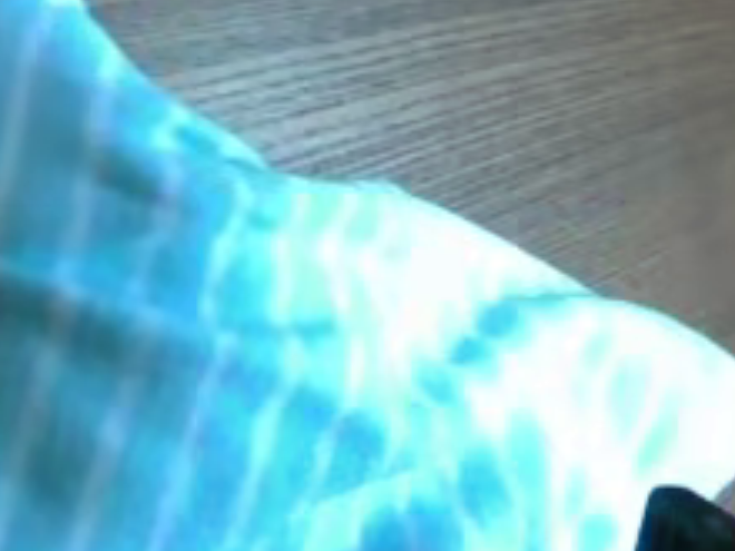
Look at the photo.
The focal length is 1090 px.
Input: What's the camera's distance to point (x=379, y=308)?
Output: 6.1 inches.
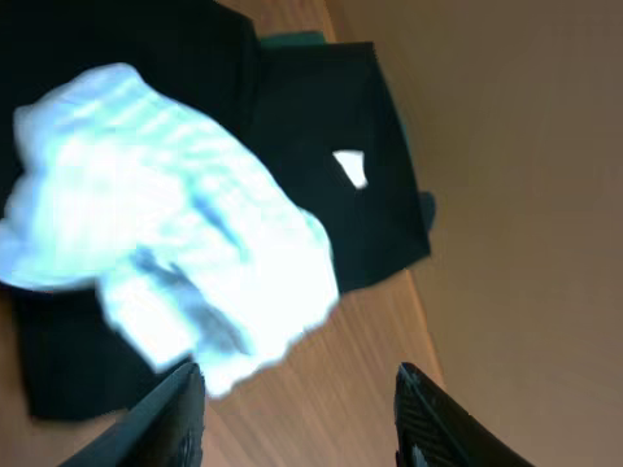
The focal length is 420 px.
Input: What's the camera's distance to point (x=517, y=103)?
Output: 12.4 inches.
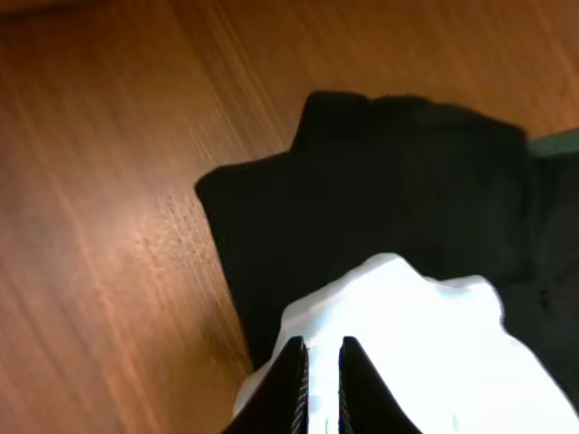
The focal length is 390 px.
Input: What's the camera's distance to point (x=335, y=220)?
Output: 7.8 inches.
